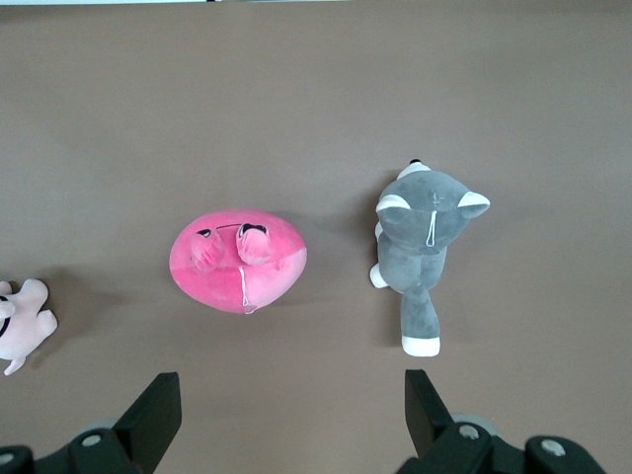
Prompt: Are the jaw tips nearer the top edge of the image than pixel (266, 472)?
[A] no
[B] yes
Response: B

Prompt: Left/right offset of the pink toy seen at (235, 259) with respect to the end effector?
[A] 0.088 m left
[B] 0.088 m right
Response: A

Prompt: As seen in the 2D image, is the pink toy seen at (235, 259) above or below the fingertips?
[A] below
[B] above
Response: B

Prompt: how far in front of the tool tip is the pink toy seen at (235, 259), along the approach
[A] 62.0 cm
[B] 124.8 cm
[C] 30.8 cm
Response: C

